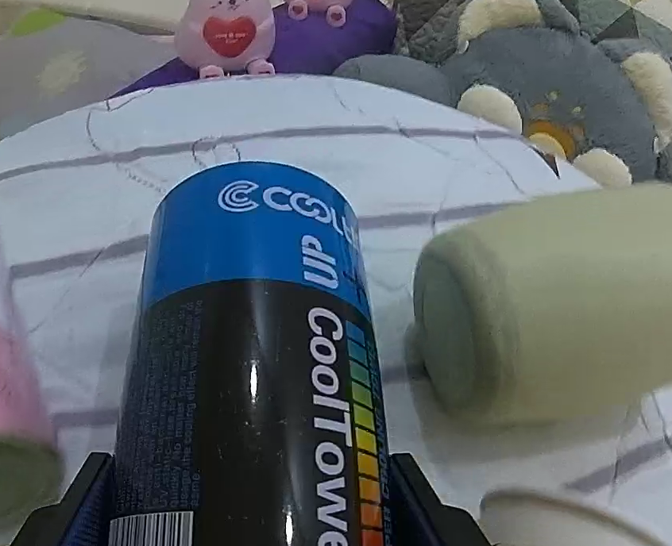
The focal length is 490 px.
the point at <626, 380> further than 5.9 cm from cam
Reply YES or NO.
YES.
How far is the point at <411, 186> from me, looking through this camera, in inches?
8.9 in.
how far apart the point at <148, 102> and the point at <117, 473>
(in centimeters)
21.2 cm.
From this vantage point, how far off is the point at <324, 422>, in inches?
3.5 in.
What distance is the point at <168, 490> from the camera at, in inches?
3.0 in.
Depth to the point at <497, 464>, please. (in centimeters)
15.0 cm.
